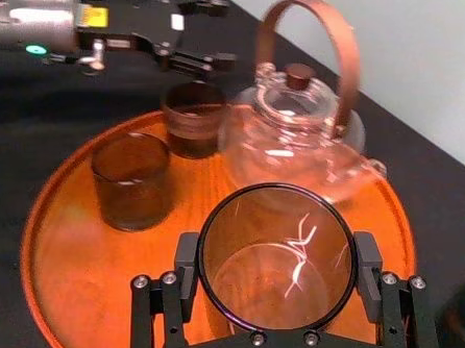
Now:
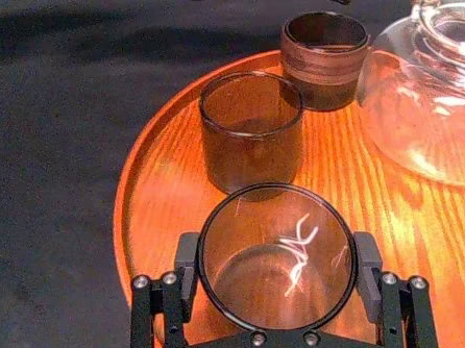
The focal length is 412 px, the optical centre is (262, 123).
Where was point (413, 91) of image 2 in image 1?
[252, 144]
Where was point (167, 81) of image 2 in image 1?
[70, 139]
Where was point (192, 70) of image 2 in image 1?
[93, 128]
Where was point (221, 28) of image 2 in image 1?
[120, 90]
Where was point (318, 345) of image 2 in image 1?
on the gripper
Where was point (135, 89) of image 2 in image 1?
[42, 146]
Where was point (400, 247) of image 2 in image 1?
hidden
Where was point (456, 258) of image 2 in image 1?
hidden
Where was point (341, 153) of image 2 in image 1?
[208, 191]
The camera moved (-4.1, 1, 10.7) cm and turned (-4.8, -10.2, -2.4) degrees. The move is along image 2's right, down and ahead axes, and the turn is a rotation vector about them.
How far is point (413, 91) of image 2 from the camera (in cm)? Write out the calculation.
In image 1: (252, 144)
Lens distortion: small
With the camera's turn undone = (252, 144) rotated by (4.8, 10.2, 2.4) degrees = (326, 111)
Shift in x = 326 - 413 = -87 px
Pixels from centre = 326 - 262 = 64 px
Depth = (focal length · move right - pixels from centre · move ahead) / shift = (412 · (-4.1) - 64 · 10.7) / (-87) = (-1689.2 - 684.8) / (-87) = -2374 / (-87) = 27.3 cm
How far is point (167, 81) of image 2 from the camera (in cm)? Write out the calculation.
In image 1: (70, 139)
Lens distortion: small
With the camera's turn undone = (70, 139) rotated by (4.8, 10.2, 2.4) degrees = (153, 98)
Shift in y = 98 - 81 = 17 px
Pixels from centre = 98 - 123 = -25 px
Depth = (focal length · move down - pixels from centre · move ahead) / shift = (412 · 1 - (-25) · 10.7) / 17 = (412 - (-267.5)) / 17 = 679.5 / 17 = 40.0 cm
